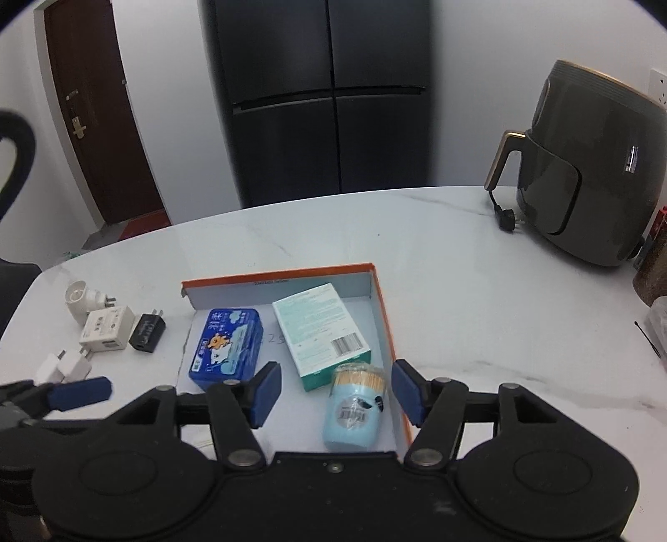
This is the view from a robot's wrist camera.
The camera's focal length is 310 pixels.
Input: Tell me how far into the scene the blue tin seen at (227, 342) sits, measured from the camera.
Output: 292 mm
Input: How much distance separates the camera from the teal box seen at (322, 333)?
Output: 296 mm
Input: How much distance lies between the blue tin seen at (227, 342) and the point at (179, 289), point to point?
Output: 170 mm
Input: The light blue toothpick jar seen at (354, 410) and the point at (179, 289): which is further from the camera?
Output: the point at (179, 289)
